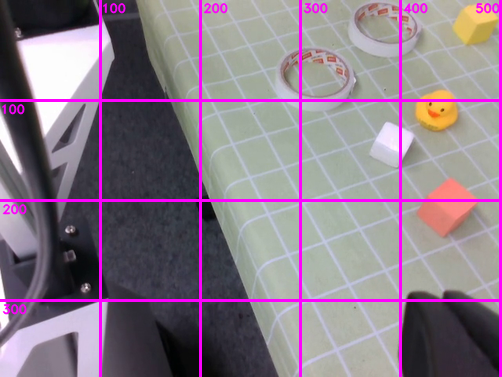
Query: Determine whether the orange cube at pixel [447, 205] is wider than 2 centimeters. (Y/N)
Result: Y.
